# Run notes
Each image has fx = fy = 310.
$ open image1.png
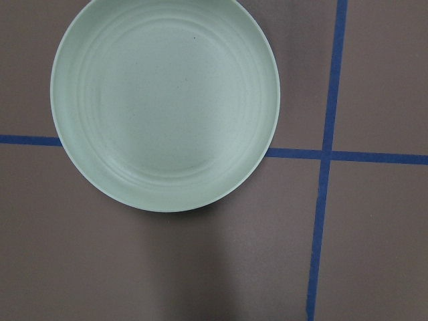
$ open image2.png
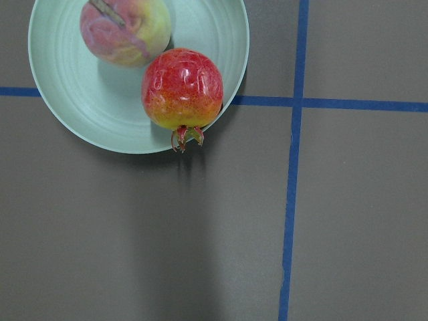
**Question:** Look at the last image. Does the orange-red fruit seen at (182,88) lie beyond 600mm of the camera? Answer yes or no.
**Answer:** no

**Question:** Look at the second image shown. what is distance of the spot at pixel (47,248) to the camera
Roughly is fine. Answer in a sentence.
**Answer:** The distance between the lens and the spot at pixel (47,248) is 363mm.

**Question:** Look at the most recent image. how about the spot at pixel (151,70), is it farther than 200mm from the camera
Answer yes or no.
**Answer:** yes

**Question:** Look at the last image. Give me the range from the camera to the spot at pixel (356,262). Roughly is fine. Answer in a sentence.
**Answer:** The z-distance from the camera to the spot at pixel (356,262) is 343mm.

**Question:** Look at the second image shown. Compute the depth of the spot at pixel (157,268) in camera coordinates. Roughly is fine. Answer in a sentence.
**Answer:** Along the camera's viewing axis, the spot at pixel (157,268) is 357mm out.

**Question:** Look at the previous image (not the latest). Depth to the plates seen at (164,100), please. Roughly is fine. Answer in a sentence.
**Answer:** The camera is separated from the plates seen at (164,100) by 329mm.

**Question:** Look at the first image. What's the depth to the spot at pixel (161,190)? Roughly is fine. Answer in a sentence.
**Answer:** From the lens, the spot at pixel (161,190) is about 337mm away.

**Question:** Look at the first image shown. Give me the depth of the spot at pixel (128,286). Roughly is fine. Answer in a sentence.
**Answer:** The spot at pixel (128,286) sits 371mm from the camera.

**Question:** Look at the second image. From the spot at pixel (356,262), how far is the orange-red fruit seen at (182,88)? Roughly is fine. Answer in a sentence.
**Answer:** Measured in 3D, the distance from the spot at pixel (356,262) to the orange-red fruit seen at (182,88) is 267mm.

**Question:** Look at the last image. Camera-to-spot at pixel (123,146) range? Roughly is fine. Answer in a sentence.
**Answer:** The distance from the camera to the spot at pixel (123,146) is 326mm.

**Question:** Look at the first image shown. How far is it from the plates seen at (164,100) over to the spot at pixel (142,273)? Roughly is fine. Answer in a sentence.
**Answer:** The vector from the plates seen at (164,100) to the spot at pixel (142,273) has a length of 205mm.

